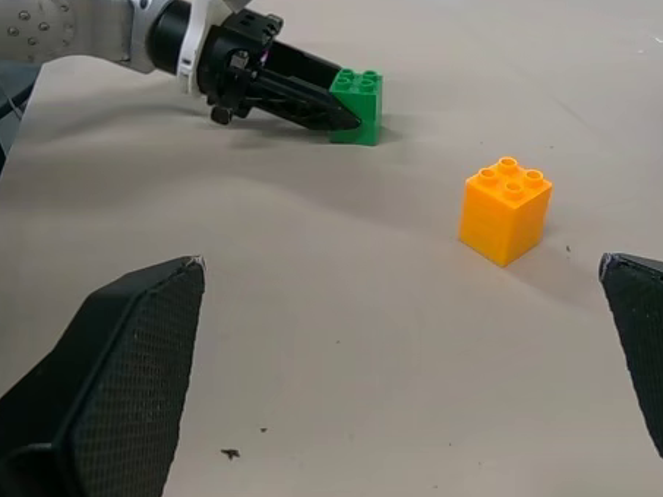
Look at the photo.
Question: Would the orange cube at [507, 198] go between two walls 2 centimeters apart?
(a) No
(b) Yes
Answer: a

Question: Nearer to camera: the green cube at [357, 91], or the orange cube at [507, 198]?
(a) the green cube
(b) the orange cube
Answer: b

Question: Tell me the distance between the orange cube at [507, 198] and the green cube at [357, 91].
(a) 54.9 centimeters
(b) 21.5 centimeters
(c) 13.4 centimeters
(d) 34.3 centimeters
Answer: c

